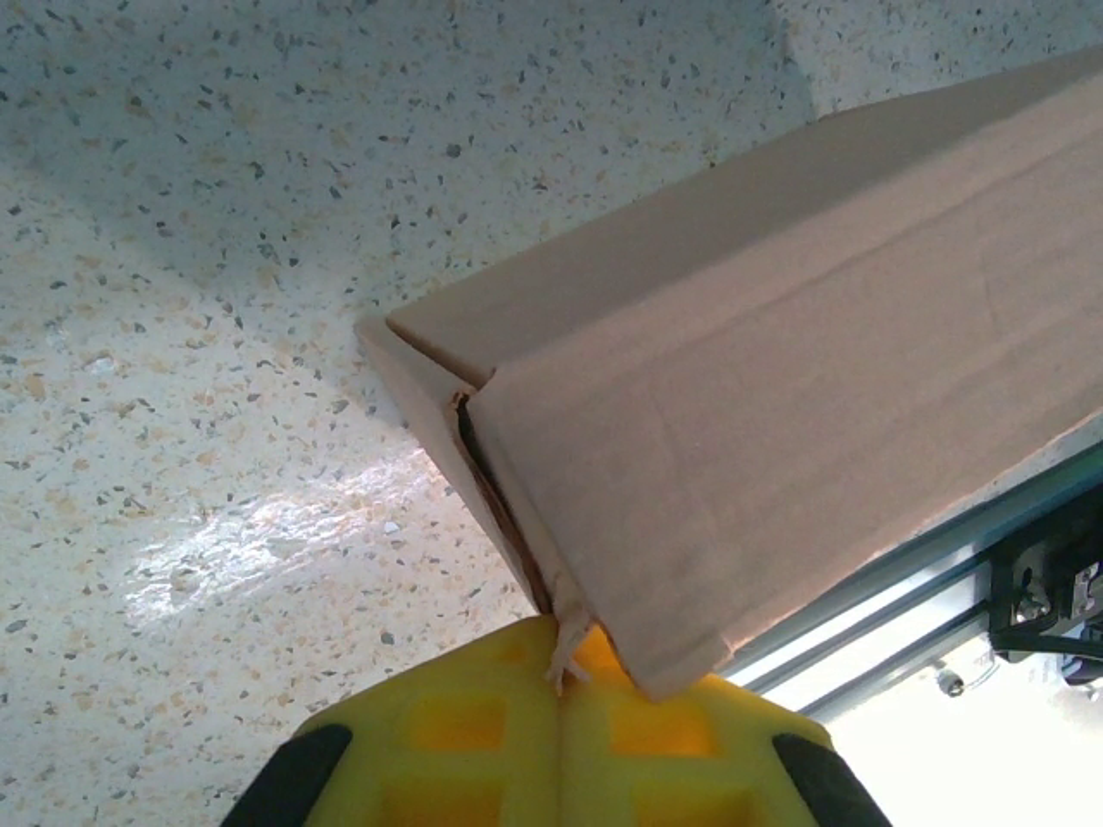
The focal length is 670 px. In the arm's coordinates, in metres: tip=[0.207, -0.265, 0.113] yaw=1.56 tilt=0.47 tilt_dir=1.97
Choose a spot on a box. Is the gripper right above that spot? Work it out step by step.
Box: pixel (707, 400)
Going straight down, the gripper lands at: (402, 440)
Error right in the image ~ 0.012 m
Error up in the image ~ 0.038 m
Image right, in the arm's axes = (cos(yaw), sin(yaw)) = (cos(1.56), sin(1.56)) = (0.011, 1.000)
Image up, in the arm's axes = (-sin(yaw), cos(yaw)) = (-1.000, 0.011)
Move = error right * image right + error up * image up = 0.012 * (0.011, 1.000) + 0.038 * (-1.000, 0.011) = (-0.038, 0.012) m
New position = tip + move = (0.207, -0.265) + (-0.038, 0.012) = (0.169, -0.253) m
Length of the move = sqrt((-0.038)**2 + 0.012**2) = 0.040 m
Lined up (within 0.02 m)? 0.040 >= 0.02, so no
